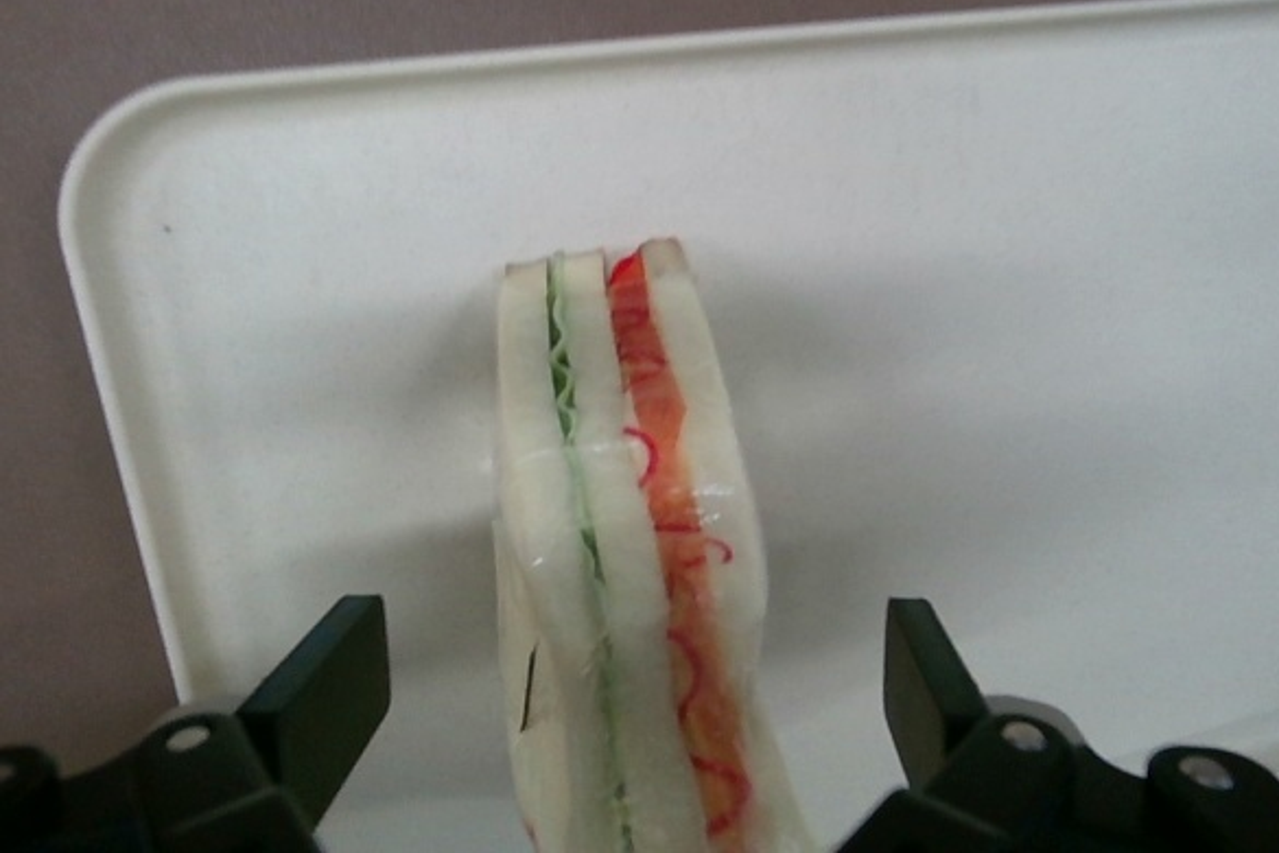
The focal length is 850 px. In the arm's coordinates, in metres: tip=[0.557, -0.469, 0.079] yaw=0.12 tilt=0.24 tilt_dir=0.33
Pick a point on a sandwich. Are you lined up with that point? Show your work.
Sandwich: at (622, 567)
Going straight down, the gripper lands at: (642, 611)
Offset right in the image: about -0.003 m
Offset up in the image: about 0.009 m
Image right, in the arm's axes = (cos(yaw), sin(yaw)) = (cos(0.12), sin(0.12)) = (0.993, 0.120)
Image up, in the arm's axes = (-sin(yaw), cos(yaw)) = (-0.120, 0.993)
Move = offset right * image right + offset up * image up = -0.003 * (0.993, 0.120) + 0.009 * (-0.120, 0.993) = (-0.004, 0.009) m
New position = tip + move = (0.557, -0.469) + (-0.004, 0.009) = (0.553, -0.460) m
Length of the move = sqrt((-0.004)^2 + 0.009^2) = 0.010 m
Lined up (within 0.02 m)? 0.010 < 0.02, so yes
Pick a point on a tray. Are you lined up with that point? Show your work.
Tray: at (1050, 353)
Going straight down, the gripper lands at: (642, 611)
Offset right in the image: about 0.139 m
Offset up in the image: about 0.036 m
Image right, in the arm's axes = (cos(yaw), sin(yaw)) = (cos(0.12), sin(0.12)) = (0.993, 0.120)
Image up, in the arm's axes = (-sin(yaw), cos(yaw)) = (-0.120, 0.993)
Move = offset right * image right + offset up * image up = 0.139 * (0.993, 0.120) + 0.036 * (-0.120, 0.993) = (0.134, 0.052) m
New position = tip + move = (0.557, -0.469) + (0.134, 0.052) = (0.691, -0.417) m
Length of the move = sqrt(0.134^2 + 0.052^2) = 0.144 m
Lined up (within 0.02 m)? 0.144 >= 0.02, so no
